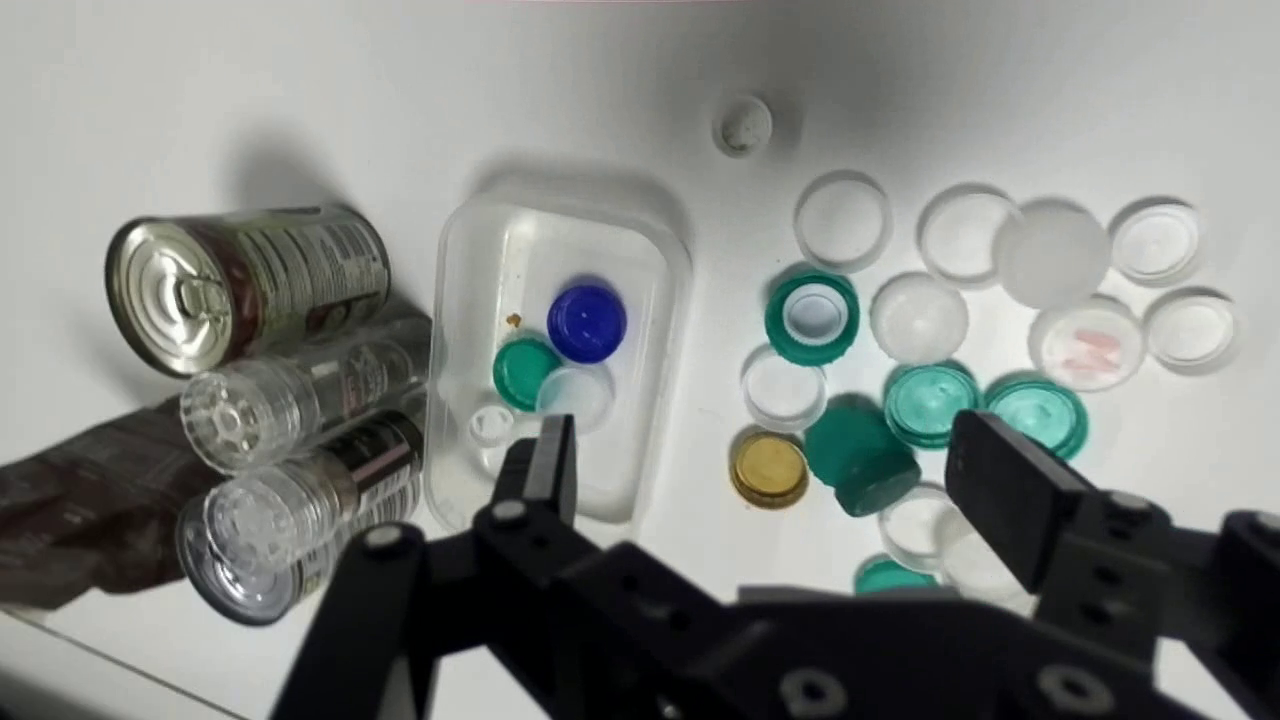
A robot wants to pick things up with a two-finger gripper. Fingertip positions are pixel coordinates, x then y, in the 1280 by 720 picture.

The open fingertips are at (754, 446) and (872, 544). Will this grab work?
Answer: No

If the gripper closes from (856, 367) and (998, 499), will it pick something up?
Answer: No

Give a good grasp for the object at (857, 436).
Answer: [[806, 396], [926, 501]]

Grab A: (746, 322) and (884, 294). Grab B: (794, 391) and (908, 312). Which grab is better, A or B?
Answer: A

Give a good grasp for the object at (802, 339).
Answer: [[749, 291], [880, 336]]

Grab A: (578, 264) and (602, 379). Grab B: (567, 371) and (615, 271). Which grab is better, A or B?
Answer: A

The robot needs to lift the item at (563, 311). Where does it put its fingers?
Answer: [[560, 269], [620, 372]]

